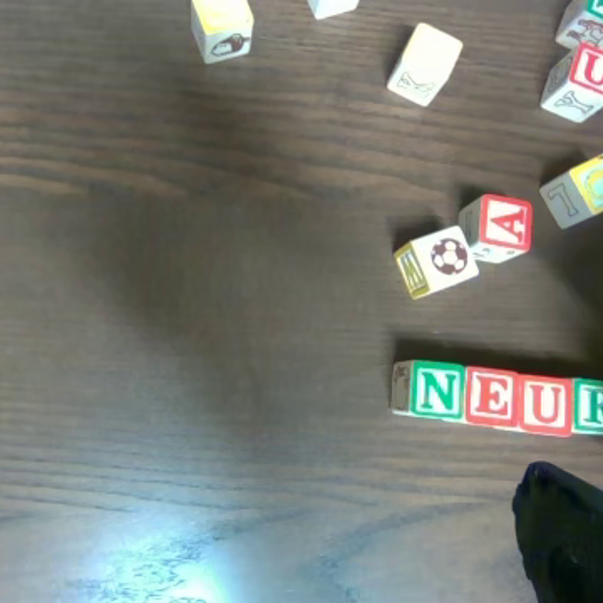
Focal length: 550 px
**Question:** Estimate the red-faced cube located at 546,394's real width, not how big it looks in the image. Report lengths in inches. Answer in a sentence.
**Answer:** The red-faced cube located at 546,394 is roughly 1.1 inches across.

